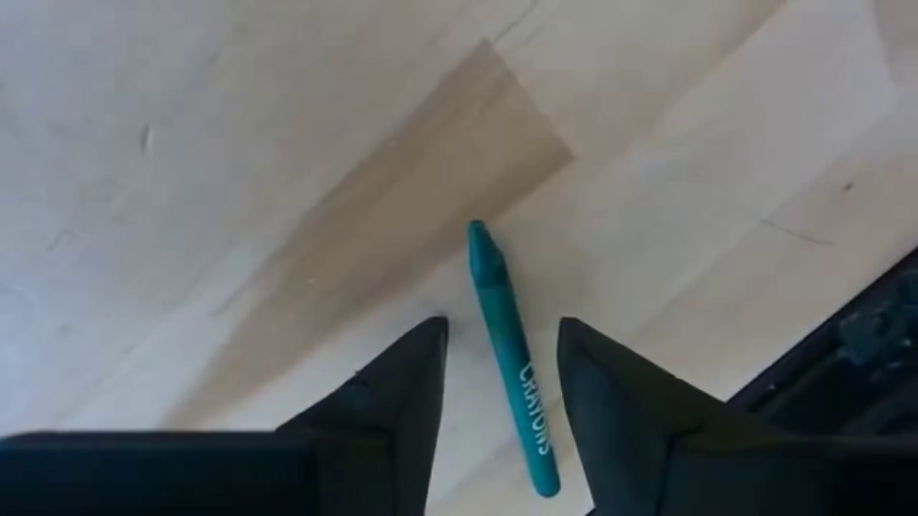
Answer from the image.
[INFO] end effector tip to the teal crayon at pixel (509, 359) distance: 4 mm
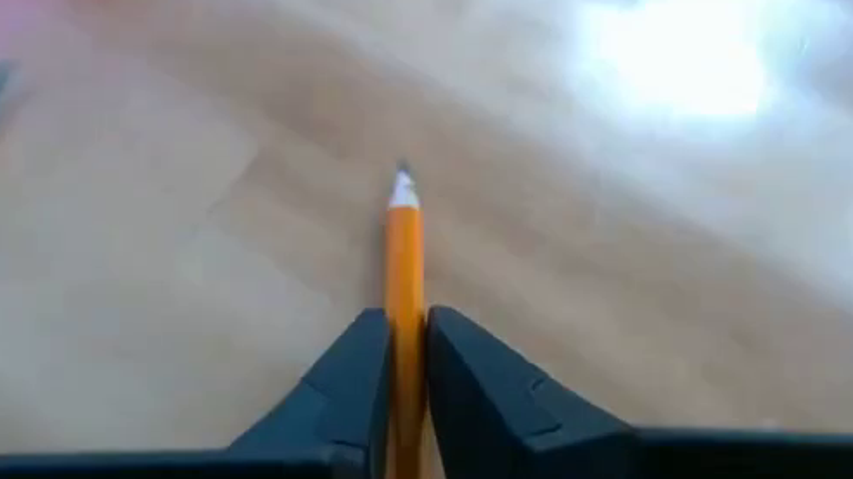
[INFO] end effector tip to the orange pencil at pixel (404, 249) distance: 24 mm
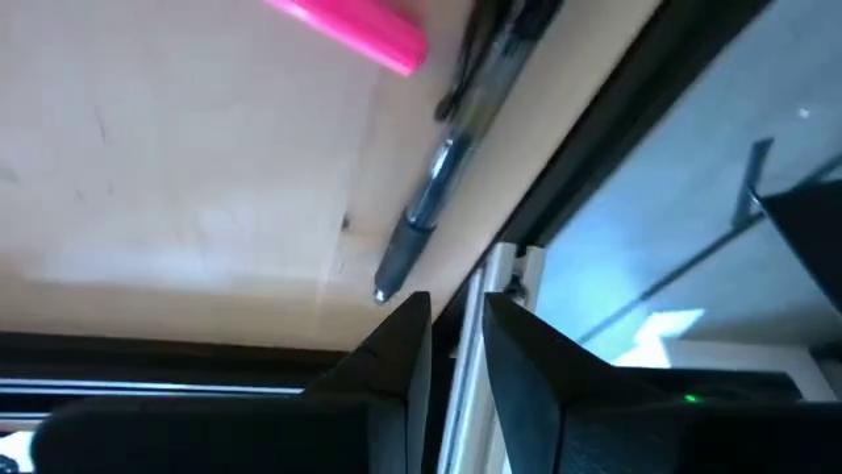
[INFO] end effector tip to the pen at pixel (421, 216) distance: 33 mm
